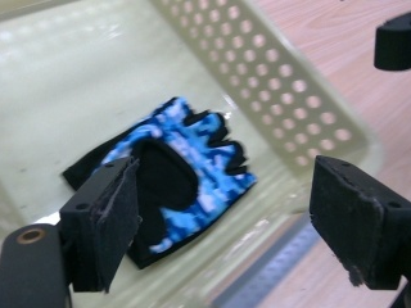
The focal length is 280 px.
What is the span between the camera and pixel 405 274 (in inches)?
2.60

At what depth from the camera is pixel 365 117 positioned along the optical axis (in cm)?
30.2

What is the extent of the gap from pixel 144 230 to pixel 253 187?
0.10m

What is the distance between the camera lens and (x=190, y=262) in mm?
198

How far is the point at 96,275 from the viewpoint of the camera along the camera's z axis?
0.07 metres

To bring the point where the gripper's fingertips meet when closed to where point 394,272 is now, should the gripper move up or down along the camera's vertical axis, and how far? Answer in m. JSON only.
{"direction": "down", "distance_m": 0.022}

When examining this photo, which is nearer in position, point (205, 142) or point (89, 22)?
point (205, 142)

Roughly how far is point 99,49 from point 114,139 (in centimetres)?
9.8

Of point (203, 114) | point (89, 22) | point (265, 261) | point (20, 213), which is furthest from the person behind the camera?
point (89, 22)

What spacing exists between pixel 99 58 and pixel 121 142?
103mm

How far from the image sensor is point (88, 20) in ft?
0.84

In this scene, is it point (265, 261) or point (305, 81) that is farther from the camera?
point (305, 81)

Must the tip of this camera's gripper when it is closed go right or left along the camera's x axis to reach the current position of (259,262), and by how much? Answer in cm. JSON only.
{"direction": "right", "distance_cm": 1.8}

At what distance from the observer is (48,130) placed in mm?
209

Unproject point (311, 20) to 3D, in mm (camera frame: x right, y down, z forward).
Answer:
(130, -164, 343)

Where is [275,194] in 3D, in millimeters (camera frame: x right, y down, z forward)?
(59, 34, 237)

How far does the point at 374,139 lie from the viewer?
177 mm

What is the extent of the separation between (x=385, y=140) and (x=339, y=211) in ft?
0.87

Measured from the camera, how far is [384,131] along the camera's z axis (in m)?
0.30

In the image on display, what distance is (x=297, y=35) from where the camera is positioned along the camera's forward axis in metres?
0.33

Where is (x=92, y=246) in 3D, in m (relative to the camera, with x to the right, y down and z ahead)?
(-0.028, 0.023, 0.067)

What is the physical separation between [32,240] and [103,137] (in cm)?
16.3

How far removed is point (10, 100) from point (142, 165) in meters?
0.12

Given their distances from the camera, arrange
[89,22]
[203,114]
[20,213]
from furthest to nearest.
[89,22], [203,114], [20,213]

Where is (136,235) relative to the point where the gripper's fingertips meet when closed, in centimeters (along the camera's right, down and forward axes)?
(-5.1, 4.2, 5.6)

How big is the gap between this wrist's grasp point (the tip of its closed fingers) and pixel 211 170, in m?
0.10

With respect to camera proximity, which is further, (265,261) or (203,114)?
(203,114)
